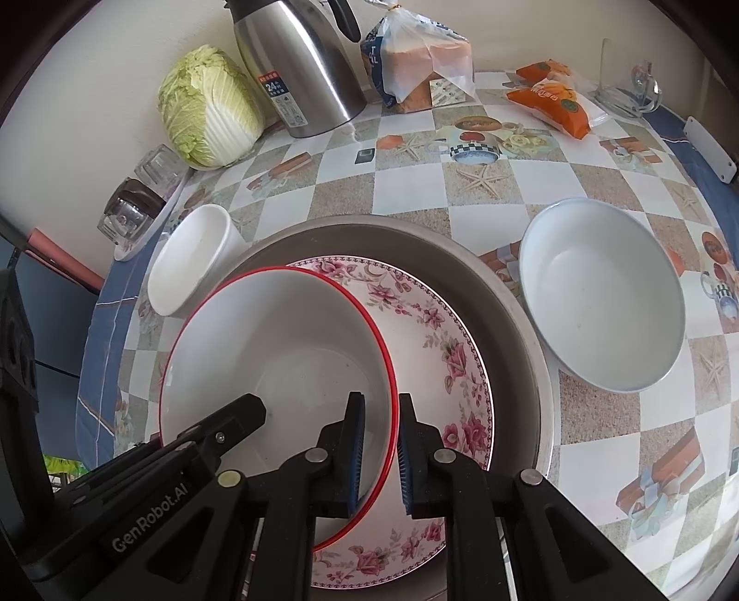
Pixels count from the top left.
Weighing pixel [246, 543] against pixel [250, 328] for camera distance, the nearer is pixel [246, 543].
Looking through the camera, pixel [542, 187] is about 19.5 centimeters away.
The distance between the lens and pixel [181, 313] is 19.0 centimeters.
